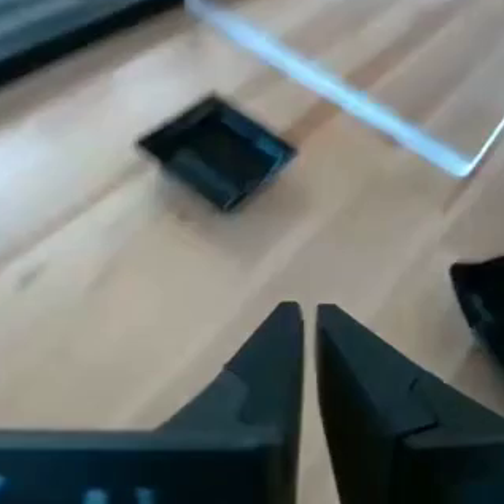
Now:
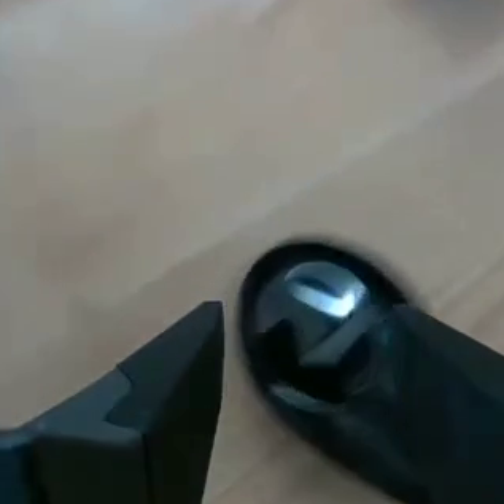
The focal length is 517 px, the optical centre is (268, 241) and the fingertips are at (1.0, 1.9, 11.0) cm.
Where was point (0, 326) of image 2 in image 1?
out of view
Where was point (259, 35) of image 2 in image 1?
[98, 296]
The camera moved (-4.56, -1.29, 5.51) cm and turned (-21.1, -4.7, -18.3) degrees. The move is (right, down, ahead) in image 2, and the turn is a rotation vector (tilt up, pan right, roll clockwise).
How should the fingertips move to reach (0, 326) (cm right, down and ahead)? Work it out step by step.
Match in image 1: out of view, so can't triangulate
Depth ≈ 12.8 cm
Right of the camera = (x − centre x) × depth ÷ focal length = (0 − 268) × 12.8 ÷ 517 = -6.6 cm
Down from the camera = (y − centre y) × depth ÷ focal length = (326 − 241) × 12.8 ÷ 517 = 2.1 cm
From the fingertips = (right, down, depth) − fingertips = (-6.6, 2.1, 12.8) − (1.0, 1.9, 11.0) = (-7.6, 0.2, 1.8) cm
Between the fingers? no
